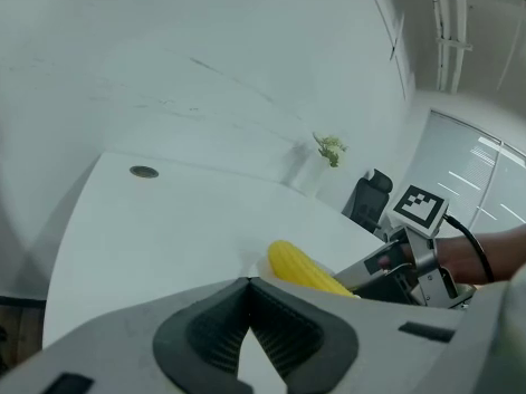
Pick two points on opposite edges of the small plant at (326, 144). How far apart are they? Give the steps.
True span ~ 17.0 cm
Edge pixels: (314, 132), (340, 158)
Span in the image = sqrt((340 - 314)**2 + (158 - 132)**2) = 37 px
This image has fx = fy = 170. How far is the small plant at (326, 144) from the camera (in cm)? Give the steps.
Depth = focal length * true span / span in the image = 170 * 17.0 / 37 = 78.1 cm
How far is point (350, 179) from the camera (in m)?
1.366
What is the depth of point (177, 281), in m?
0.162
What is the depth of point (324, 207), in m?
0.757
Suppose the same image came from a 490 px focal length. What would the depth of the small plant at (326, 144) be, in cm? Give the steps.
Depth = focal length * true span / span in the image = 490 * 17.0 / 37 = 225.1 cm
